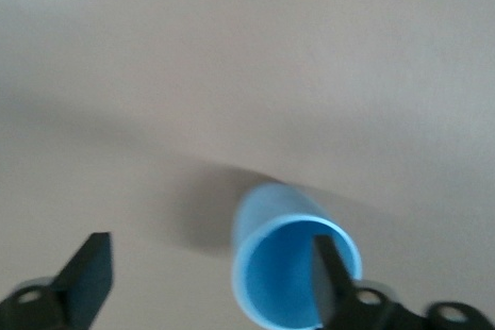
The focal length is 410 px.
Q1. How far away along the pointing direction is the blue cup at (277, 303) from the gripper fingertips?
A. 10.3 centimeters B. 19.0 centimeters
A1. A. 10.3 centimeters

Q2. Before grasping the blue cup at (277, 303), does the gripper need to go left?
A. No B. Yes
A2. A. No

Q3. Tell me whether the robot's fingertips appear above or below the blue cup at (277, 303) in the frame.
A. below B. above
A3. B. above

